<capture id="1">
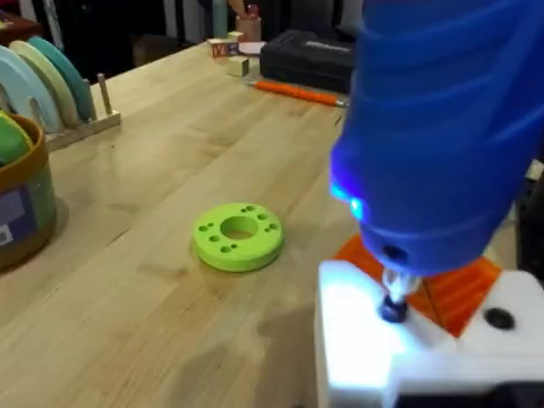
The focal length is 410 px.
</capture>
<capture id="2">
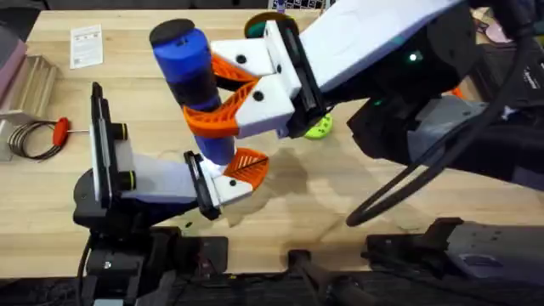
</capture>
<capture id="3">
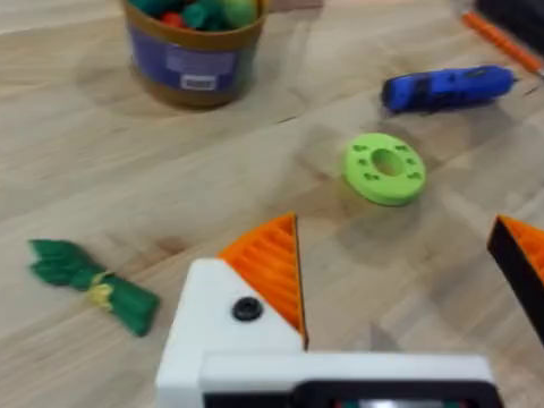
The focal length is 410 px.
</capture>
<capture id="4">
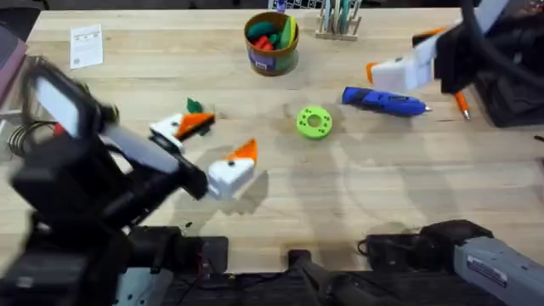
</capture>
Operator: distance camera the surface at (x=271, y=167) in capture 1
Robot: about 21.6 in
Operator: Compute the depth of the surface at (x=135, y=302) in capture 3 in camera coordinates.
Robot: about 12.0 in
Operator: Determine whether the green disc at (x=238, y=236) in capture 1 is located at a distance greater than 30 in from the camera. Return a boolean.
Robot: false
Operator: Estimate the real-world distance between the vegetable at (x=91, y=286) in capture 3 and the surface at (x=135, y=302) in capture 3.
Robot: about 1.5 in
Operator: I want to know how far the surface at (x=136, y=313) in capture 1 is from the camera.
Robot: about 13.8 in
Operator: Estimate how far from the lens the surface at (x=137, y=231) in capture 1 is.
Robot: about 17.0 in
